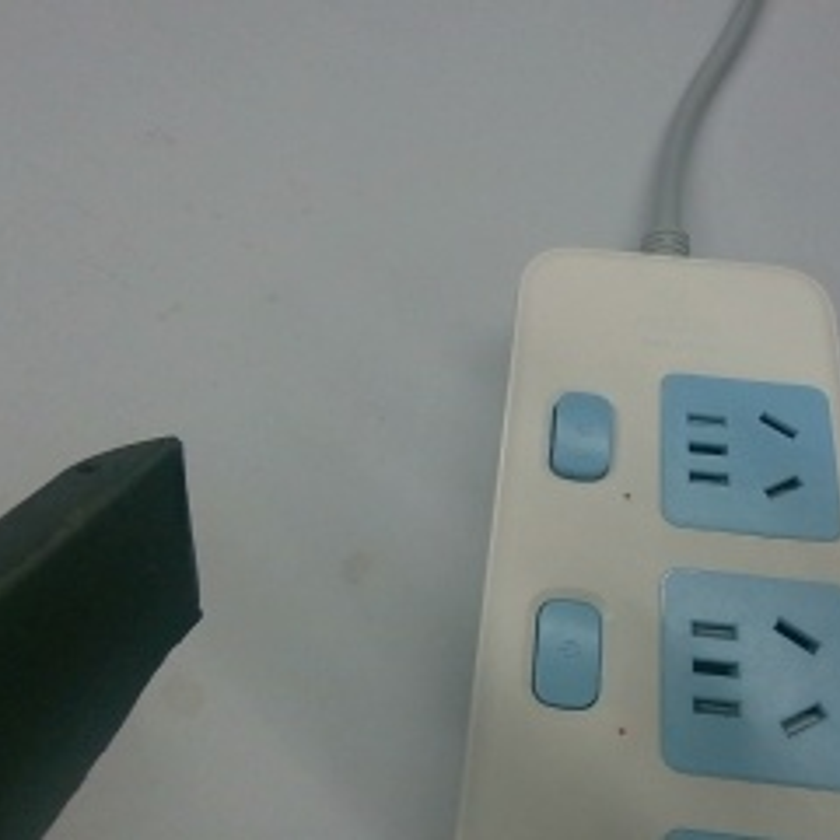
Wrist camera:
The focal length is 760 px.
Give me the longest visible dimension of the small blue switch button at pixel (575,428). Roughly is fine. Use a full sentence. The longest visible dimension of the small blue switch button at pixel (575,428) is 2 centimeters.
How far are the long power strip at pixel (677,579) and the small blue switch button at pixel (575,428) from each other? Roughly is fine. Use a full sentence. A string stretched from the long power strip at pixel (677,579) to the small blue switch button at pixel (575,428) would measure 3 centimeters.
